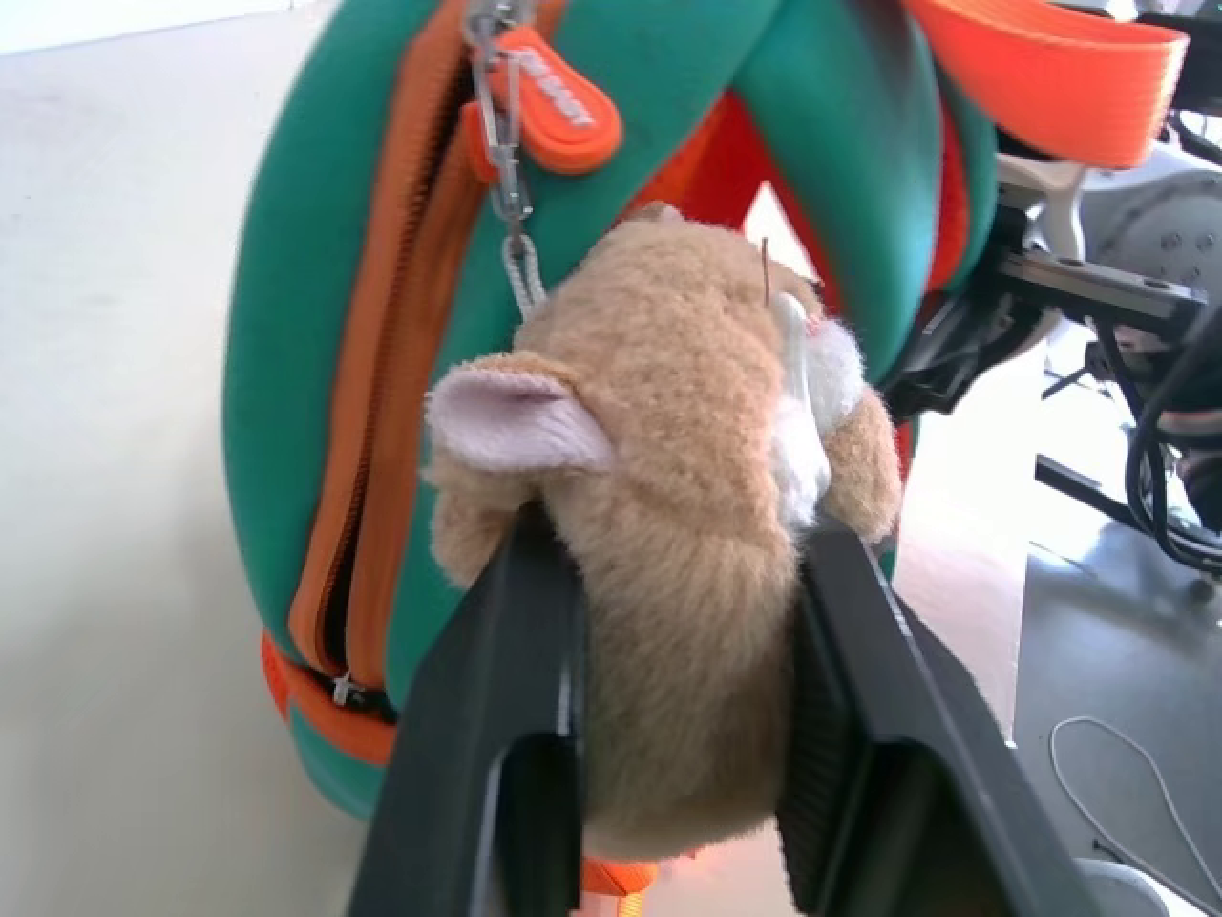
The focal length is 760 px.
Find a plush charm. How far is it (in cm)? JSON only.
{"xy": [671, 574], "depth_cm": 6.9}
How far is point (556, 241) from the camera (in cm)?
10.0
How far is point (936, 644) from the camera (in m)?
0.065
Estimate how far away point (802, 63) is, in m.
0.104
